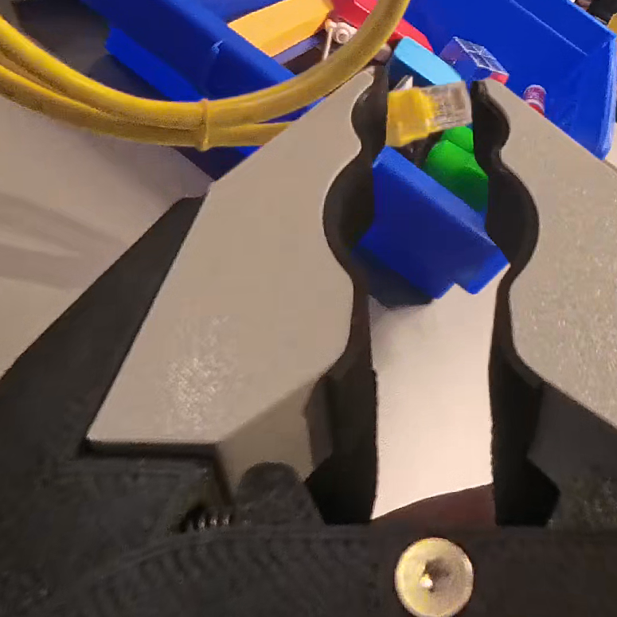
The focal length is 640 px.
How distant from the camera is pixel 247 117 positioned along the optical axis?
165mm

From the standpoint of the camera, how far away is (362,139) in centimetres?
11.0

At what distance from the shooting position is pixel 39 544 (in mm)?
69

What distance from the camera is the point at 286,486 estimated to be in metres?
0.07

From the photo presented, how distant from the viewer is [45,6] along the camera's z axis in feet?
0.96

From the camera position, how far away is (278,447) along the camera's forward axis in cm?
7.5

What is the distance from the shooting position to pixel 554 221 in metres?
0.09
